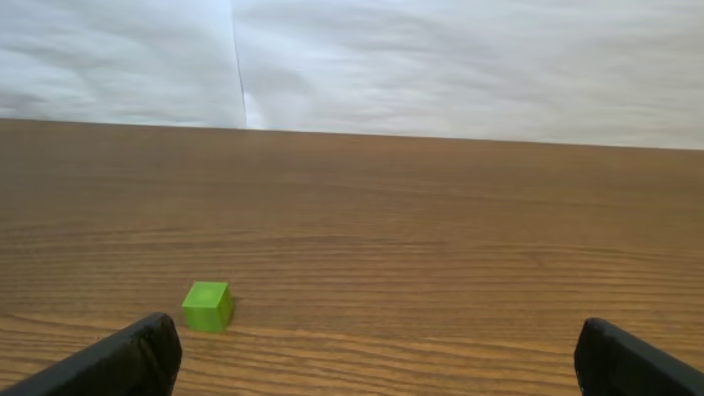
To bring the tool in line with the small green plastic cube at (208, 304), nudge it left.
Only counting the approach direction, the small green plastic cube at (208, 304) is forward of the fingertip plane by 0.155 m.
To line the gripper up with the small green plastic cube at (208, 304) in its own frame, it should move 0.125 m to the left and 0.126 m down.
